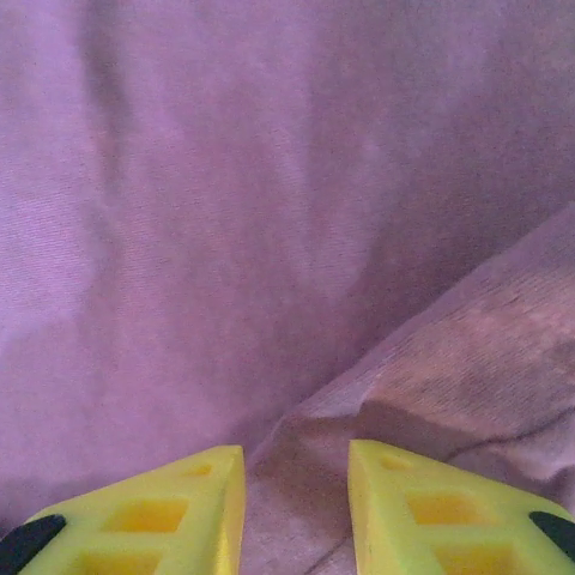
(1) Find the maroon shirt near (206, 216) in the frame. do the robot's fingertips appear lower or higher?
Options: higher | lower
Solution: lower
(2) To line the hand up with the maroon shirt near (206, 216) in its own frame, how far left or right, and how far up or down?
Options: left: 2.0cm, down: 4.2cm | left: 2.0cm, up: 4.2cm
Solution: left: 2.0cm, up: 4.2cm
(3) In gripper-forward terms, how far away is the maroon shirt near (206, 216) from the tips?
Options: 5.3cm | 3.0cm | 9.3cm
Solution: 3.0cm
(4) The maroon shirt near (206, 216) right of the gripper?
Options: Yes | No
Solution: No
